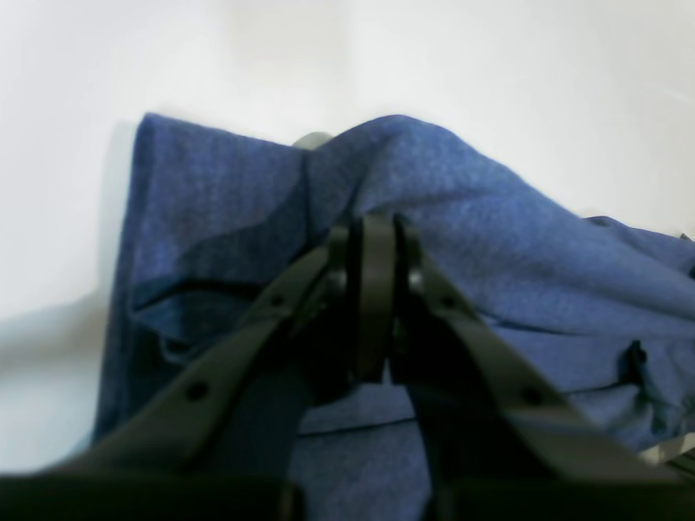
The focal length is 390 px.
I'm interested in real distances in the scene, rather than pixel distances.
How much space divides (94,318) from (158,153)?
5.6 centimetres

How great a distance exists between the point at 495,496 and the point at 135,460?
45 millimetres

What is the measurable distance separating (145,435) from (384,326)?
0.181 feet

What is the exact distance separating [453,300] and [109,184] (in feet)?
0.364

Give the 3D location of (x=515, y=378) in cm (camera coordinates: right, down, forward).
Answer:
(2.9, 2.0, 6.6)

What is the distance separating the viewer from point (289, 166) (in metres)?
0.139

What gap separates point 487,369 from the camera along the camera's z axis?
0.068 m

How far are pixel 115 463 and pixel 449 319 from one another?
0.199ft

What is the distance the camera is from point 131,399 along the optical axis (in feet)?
0.414

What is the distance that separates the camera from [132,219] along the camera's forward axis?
0.127m

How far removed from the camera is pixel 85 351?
0.129 m

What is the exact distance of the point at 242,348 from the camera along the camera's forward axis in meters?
0.075

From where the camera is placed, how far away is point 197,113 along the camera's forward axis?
13.8 cm

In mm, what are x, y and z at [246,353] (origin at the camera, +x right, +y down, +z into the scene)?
(-18, 17, 74)

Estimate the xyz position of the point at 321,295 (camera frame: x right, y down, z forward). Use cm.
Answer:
(-0.6, 0.8, 9.4)

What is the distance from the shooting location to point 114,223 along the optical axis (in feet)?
0.418

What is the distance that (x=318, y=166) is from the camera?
0.139m

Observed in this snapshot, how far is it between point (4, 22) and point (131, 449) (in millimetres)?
126
